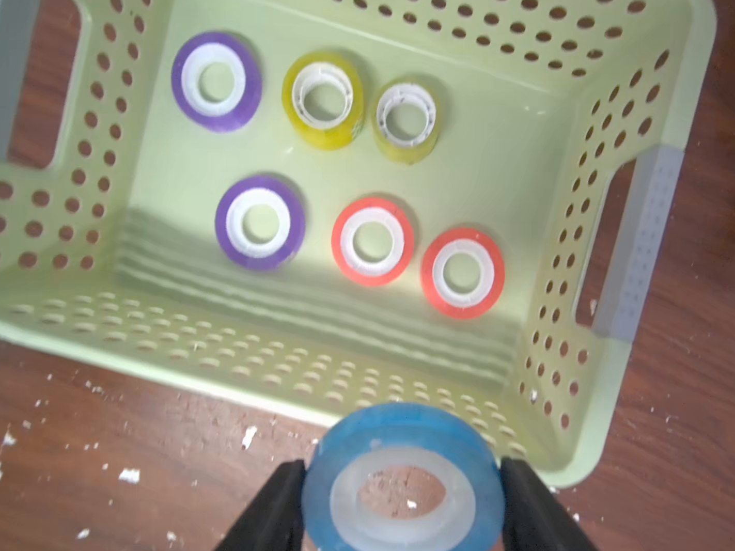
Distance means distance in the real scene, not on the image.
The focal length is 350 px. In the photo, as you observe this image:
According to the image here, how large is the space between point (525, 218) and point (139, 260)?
26.0cm

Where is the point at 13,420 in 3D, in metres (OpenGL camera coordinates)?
(-0.232, -0.089, -0.238)

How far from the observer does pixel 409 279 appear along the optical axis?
235mm

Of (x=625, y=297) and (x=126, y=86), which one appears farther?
(x=126, y=86)

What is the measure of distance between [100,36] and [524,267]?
281 millimetres

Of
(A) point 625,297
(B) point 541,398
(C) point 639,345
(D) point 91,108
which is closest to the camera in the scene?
(A) point 625,297

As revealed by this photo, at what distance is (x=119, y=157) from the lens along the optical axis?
228 millimetres

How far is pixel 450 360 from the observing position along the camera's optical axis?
0.762ft

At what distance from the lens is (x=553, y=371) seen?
0.574 ft

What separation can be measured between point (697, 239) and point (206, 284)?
0.34m

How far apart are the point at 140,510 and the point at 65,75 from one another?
275mm

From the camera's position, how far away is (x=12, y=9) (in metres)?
0.16

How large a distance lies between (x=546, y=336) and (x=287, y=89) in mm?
208

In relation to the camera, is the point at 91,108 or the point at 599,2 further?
the point at 91,108

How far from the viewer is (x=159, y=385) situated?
23.7 centimetres

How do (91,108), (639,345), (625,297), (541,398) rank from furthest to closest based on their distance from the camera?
(639,345) → (91,108) → (541,398) → (625,297)

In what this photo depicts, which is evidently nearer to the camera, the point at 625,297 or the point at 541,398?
the point at 625,297

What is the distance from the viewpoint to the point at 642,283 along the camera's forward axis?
146 millimetres

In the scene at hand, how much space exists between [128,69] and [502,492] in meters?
0.28

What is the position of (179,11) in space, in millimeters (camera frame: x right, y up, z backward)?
(-123, 162, -240)

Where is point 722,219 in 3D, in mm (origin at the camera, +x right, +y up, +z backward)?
(251, 37, -233)

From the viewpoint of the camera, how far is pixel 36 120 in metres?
0.24

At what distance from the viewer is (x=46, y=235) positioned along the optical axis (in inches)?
7.78
